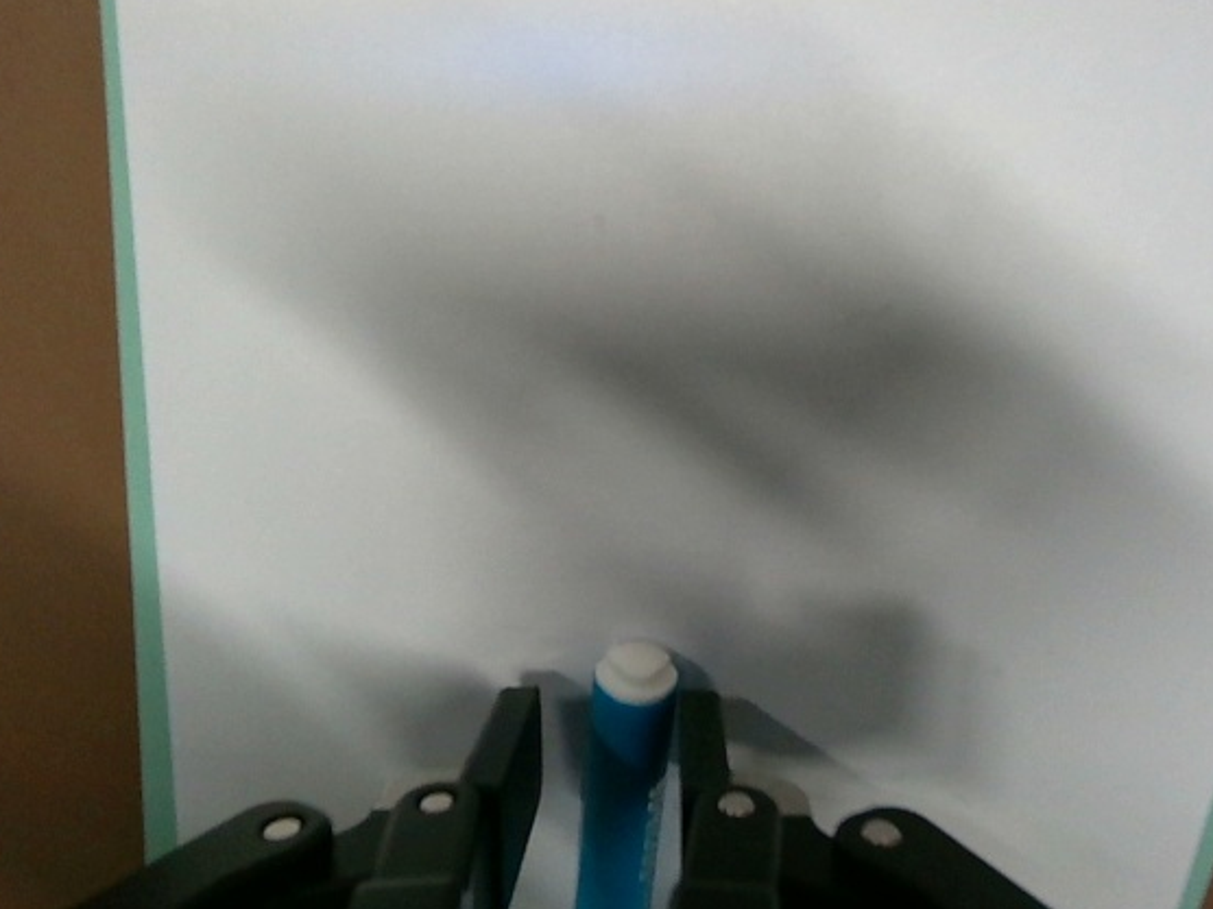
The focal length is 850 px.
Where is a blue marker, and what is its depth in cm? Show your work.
Pixel: (633, 679)
Endpoints: (586, 795), (659, 804)
Size in the image = √((659 - 586)² + (804 - 795)²) = 74 px
Physical size ≈ 1.4 cm
Distance = focal length · physical size / size in the image = 850 · 1.4 / 74 = 16.1 cm
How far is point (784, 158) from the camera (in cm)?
13.7
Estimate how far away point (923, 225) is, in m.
0.137
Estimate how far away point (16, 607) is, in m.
0.180
